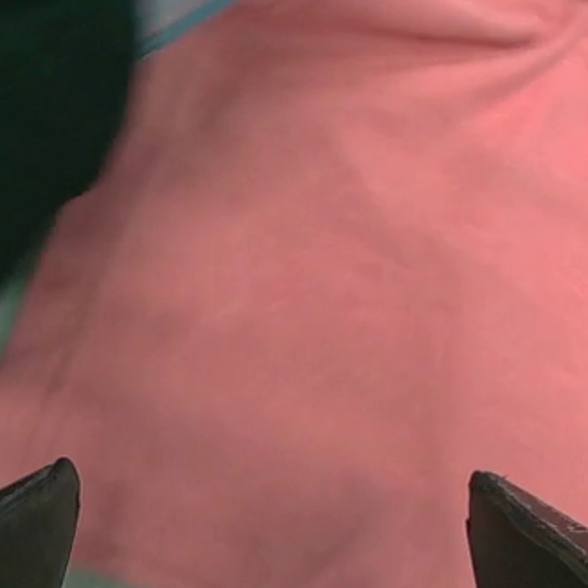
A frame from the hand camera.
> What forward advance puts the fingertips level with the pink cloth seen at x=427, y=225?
Approx. 105 mm
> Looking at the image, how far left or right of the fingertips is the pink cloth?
46 mm to the right
